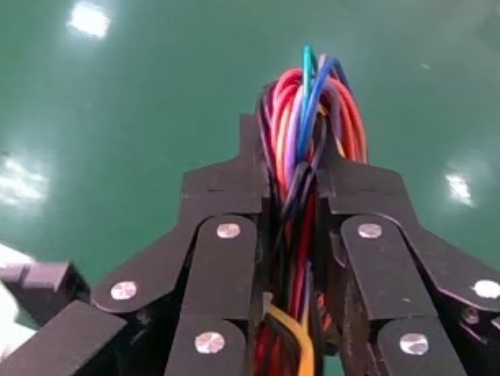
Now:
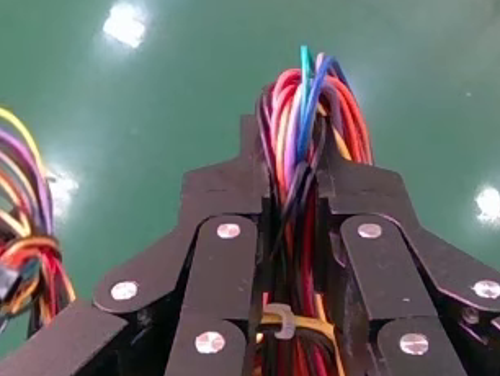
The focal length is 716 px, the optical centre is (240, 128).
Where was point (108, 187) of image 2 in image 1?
[66, 163]
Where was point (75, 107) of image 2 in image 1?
[32, 87]
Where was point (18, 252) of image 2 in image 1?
out of view
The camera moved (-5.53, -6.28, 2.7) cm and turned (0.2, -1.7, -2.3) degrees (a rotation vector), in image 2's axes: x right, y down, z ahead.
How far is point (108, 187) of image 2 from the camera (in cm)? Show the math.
Match in image 1: (66, 163)
Lens distortion: small
With the camera's turn undone = (66, 163) rotated by (-0.2, 1.7, 2.3) degrees = (87, 159)
Parallax in y = 159 - 187 = -28 px
Pixels from centre = 159 - 128 = 31 px
Depth = (focal length * move down - pixels from centre * move ahead) / parallax = (716 * (-6.28) - 31 * 2.7) / (-28) = (-4496.48 - 83.7) / (-28) = -4580.18 / (-28) = 163.6 cm
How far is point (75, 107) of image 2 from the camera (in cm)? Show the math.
Match in image 1: (32, 87)
Lens distortion: small
With the camera's turn undone = (32, 87) rotated by (-0.2, 1.7, 2.3) degrees = (57, 82)
Parallax in y = 82 - 107 = -25 px
Pixels from centre = 82 - 128 = -46 px
Depth = (focal length * move down - pixels from centre * move ahead) / parallax = (716 * (-6.28) - (-46) * 2.7) / (-25) = (-4496.48 - (-124.2)) / (-25) = -4372.28 / (-25) = 174.9 cm
